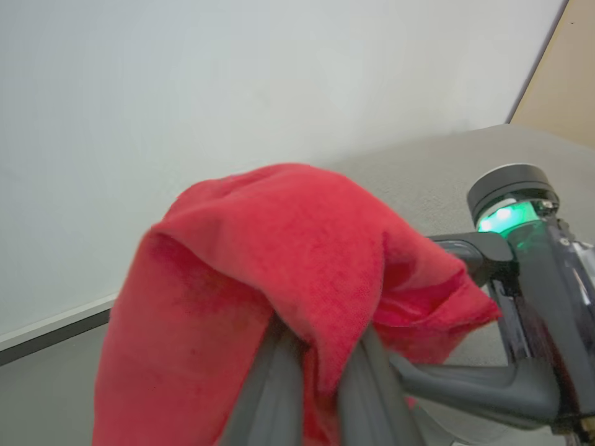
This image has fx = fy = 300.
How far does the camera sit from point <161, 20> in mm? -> 452
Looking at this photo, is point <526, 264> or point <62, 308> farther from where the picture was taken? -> point <62, 308>
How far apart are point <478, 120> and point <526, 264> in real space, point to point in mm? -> 1389
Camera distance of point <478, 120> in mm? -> 1256
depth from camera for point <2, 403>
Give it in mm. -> 516
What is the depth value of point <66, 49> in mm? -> 404
